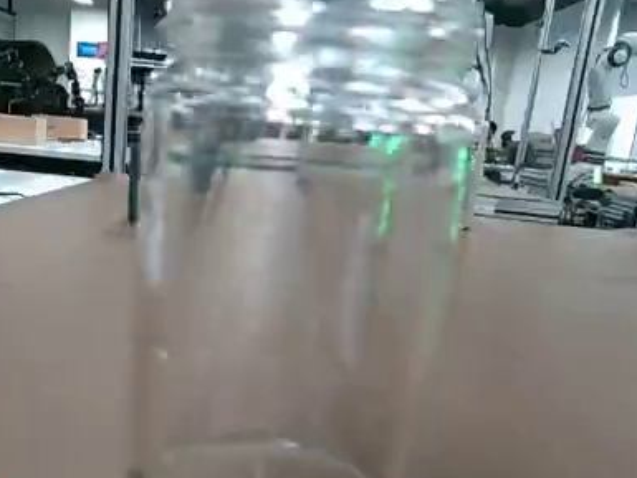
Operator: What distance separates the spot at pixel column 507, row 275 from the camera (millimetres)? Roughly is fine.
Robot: 748 mm.
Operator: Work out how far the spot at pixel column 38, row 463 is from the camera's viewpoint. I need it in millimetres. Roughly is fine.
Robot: 236 mm.
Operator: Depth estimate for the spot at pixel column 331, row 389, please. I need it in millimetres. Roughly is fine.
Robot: 97 mm.
